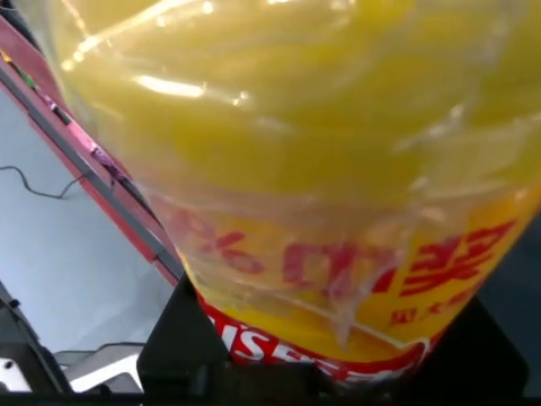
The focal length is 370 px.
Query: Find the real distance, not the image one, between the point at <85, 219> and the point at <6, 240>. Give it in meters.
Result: 0.28
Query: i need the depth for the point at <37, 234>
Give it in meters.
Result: 1.31
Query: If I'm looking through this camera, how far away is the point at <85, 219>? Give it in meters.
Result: 1.31
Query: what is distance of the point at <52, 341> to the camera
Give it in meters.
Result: 1.14
